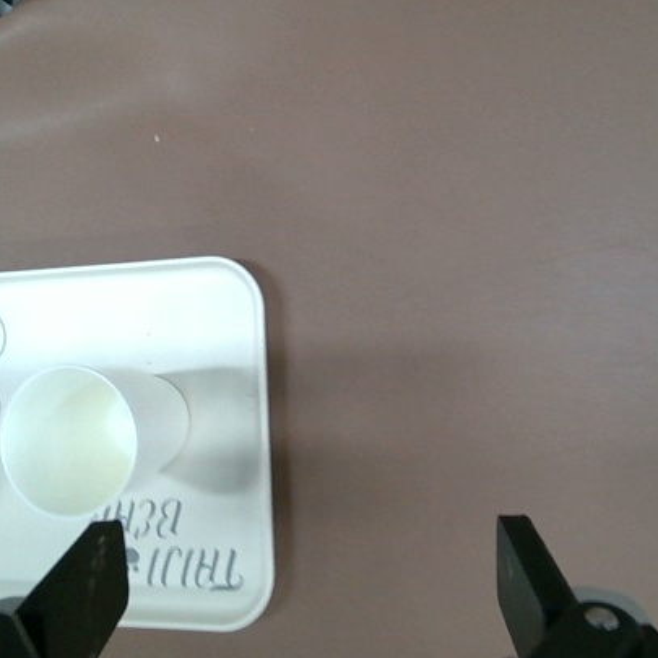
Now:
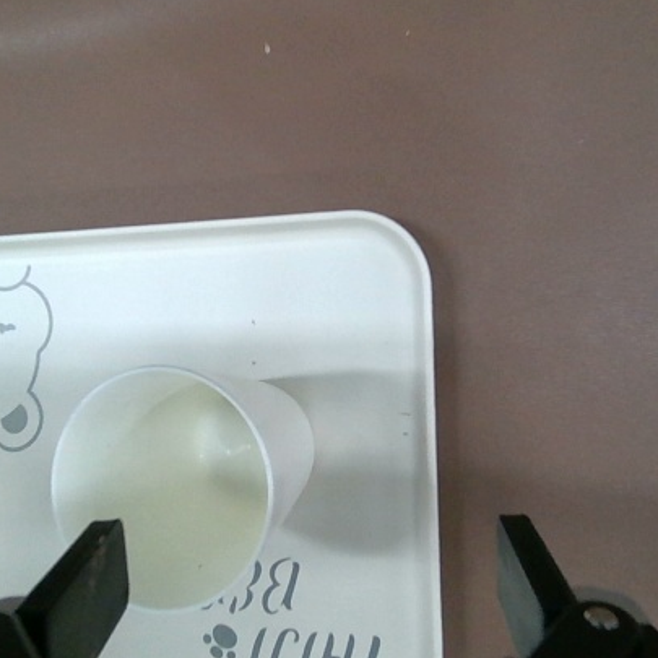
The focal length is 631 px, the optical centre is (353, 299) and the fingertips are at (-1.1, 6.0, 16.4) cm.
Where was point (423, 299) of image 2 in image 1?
[258, 317]
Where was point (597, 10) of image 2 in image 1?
[380, 114]
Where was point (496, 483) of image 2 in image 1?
[311, 443]
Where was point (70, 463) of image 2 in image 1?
[11, 439]
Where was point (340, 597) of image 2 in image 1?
[209, 523]
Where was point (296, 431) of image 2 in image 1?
[174, 409]
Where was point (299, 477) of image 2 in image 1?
[174, 440]
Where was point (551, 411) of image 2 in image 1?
[347, 393]
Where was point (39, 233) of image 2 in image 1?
out of view
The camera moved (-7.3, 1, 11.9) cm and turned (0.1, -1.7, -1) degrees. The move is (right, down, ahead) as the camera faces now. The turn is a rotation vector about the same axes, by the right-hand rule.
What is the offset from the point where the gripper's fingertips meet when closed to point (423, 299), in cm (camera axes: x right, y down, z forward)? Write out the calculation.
Match in image 1: (258, 317)
Lens distortion: small
Without the rotation = (258, 317) rotated by (-0.1, 1.7, 1) degrees = (277, 317)
Parallax in x = 277 - 423 = -146 px
Pixels from centre = 277 - 353 = -76 px
Depth = (focal length * move right - pixels from centre * move ahead) / parallax = (631 * (-7.3) - (-76) * 11.9) / (-146) = (-4606.3 - (-904.4)) / (-146) = -3701.9 / (-146) = 25.4 cm
Right of the camera = (x - centre x) * depth / focal length = (423 - 353) * 25.4 / 631 = 2.8 cm
Down from the camera = (y - centre y) * depth / focal length = (299 - 299) * 25.4 / 631 = 0.0 cm
From the fingertips = (right, down, depth) - fingertips = (2.8, 0.0, 25.4) - (-1.1, 6.0, 16.4) = (3.9, -6.0, 9.0) cm
Would the fingertips close on that exact spot? no
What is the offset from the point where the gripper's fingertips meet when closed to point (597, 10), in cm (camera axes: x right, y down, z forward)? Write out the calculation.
Match in image 1: (380, 114)
Lens distortion: small
Without the rotation = (380, 114) rotated by (-0.1, 1.7, 1) degrees = (402, 116)
Parallax in x = 402 - 597 = -195 px
Pixels from centre = 402 - 353 = 49 px
Depth = (focal length * move right - pixels from centre * move ahead) / parallax = (631 * (-7.3) - 49 * 11.9) / (-195) = (-4606.3 - 583.1) / (-195) = -5189.4 / (-195) = 26.6 cm
Right of the camera: about 10.4 cm
Down from the camera: about -12.3 cm
From the fingertips = (right, down, depth) - fingertips = (10.4, -12.3, 26.6) - (-1.1, 6.0, 16.4) = (11.5, -18.3, 10.2) cm
Would the fingertips close on that exact spot? no
